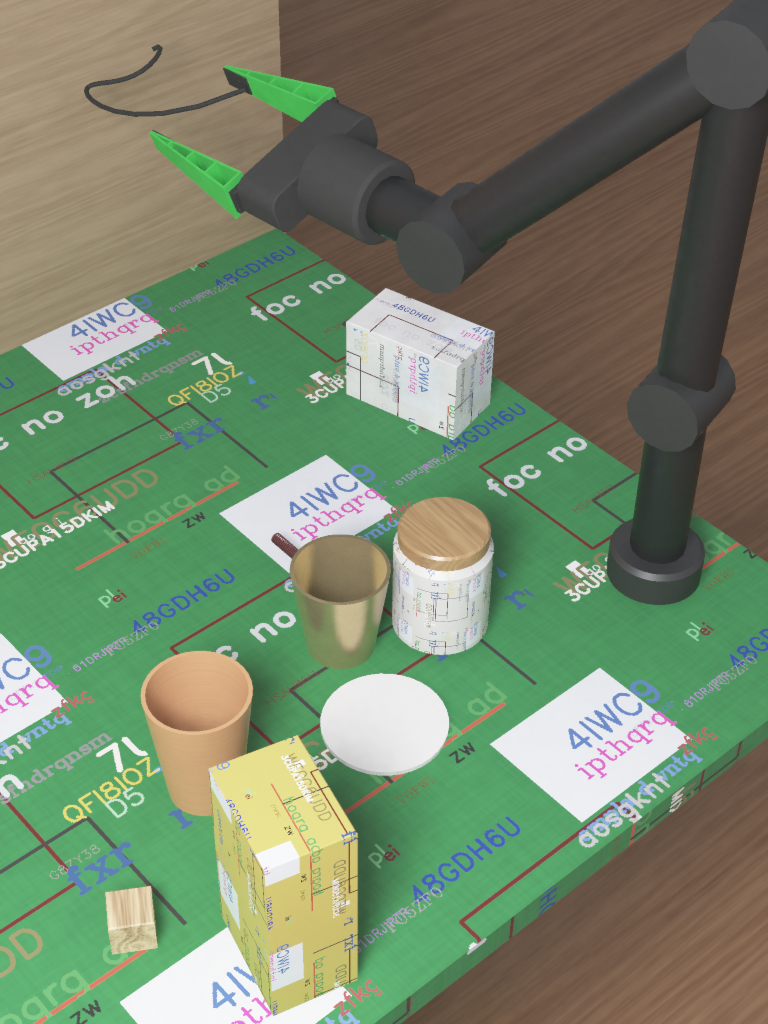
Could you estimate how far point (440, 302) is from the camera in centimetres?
280.0

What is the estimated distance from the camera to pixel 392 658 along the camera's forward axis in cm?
138.5

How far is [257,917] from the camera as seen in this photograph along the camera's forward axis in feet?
3.602

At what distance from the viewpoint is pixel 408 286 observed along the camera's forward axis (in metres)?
2.832

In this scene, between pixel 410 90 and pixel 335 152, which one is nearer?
pixel 335 152

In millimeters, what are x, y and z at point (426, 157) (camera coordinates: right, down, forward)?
(76, -636, 3125)

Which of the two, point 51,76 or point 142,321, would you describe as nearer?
point 51,76

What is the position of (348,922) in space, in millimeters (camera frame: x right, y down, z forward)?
(-23, 263, 1118)

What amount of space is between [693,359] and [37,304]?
0.688m

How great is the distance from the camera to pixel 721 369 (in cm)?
131.8

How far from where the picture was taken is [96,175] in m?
1.633

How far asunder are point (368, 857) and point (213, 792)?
0.600 feet

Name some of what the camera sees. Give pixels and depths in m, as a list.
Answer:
- coaster (384,724): 1.329 m
- cup (340,581): 1.390 m

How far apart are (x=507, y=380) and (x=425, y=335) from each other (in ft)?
3.628

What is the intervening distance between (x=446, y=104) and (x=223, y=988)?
2373 millimetres

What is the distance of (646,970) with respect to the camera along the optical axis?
6.217ft

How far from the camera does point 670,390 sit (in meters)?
1.288

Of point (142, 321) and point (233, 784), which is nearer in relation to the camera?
point (233, 784)
